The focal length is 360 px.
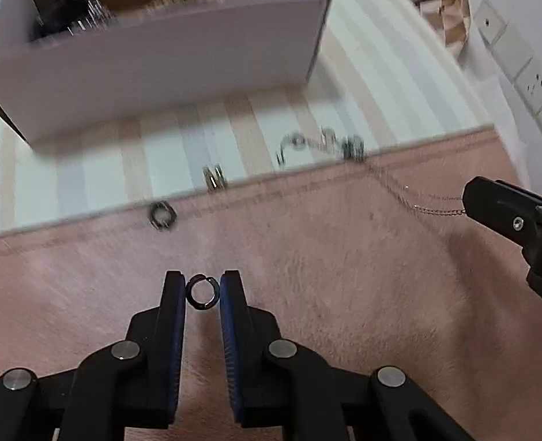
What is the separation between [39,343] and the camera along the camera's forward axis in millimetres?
138

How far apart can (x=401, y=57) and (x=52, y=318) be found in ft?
0.94

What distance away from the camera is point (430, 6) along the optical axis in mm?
594

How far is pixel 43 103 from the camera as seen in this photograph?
0.482ft

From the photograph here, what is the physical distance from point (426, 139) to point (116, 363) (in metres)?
0.21

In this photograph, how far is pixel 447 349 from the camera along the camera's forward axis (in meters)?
0.17

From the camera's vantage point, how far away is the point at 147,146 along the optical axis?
0.18 metres

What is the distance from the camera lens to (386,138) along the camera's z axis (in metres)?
0.21

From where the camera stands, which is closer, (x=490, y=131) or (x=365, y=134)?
(x=365, y=134)

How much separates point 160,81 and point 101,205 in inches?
2.86

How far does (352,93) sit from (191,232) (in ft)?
0.45

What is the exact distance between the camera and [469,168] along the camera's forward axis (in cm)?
21.0

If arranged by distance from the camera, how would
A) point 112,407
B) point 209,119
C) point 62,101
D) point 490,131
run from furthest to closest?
point 490,131
point 209,119
point 62,101
point 112,407

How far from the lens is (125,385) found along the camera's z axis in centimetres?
6.9

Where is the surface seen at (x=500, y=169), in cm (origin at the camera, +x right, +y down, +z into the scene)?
(16.8, -3.1, 21.5)

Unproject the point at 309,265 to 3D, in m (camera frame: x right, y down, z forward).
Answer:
(0.019, 0.022, 0.173)

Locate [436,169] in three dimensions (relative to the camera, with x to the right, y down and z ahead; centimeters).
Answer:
(10.5, -2.9, 20.4)

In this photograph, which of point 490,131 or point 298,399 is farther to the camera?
point 490,131

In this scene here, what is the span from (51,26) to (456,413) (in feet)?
1.13

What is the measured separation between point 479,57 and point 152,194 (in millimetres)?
772

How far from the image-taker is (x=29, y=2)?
168 millimetres

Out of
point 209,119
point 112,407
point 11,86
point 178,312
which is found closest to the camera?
point 112,407
